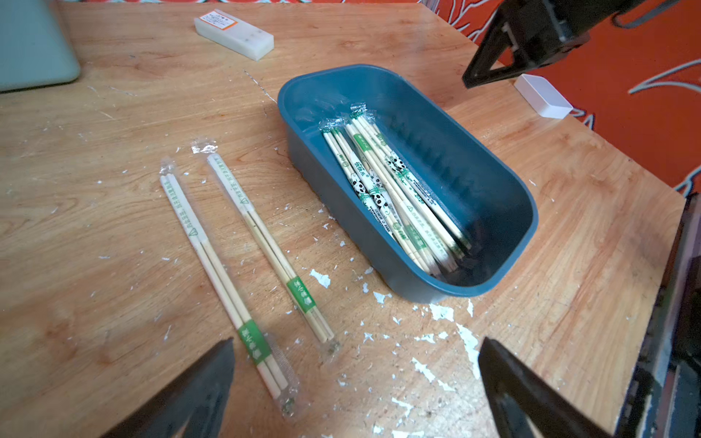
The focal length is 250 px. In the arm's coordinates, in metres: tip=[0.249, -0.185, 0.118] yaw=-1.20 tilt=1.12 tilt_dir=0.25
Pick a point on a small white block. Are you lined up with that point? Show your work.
Small white block: at (217, 26)
Going straight down, the gripper lands at: (321, 375)
Offset right in the image: about -0.180 m
Offset up in the image: about 0.389 m
Image right, in the arm's axes = (cos(yaw), sin(yaw)) = (cos(-1.20), sin(-1.20)) = (0.362, -0.932)
Image up, in the arm's axes = (-sin(yaw), cos(yaw)) = (0.932, 0.362)
Move = offset right * image right + offset up * image up = -0.180 * (0.362, -0.932) + 0.389 * (0.932, 0.362) = (0.297, 0.309) m
New position = tip + move = (0.249, -0.185) + (0.297, 0.309) = (0.546, 0.124) m
Distance to move = sqrt(0.297^2 + 0.309^2) = 0.429 m
Lined up (within 0.02 m)? 0.429 >= 0.02, so no
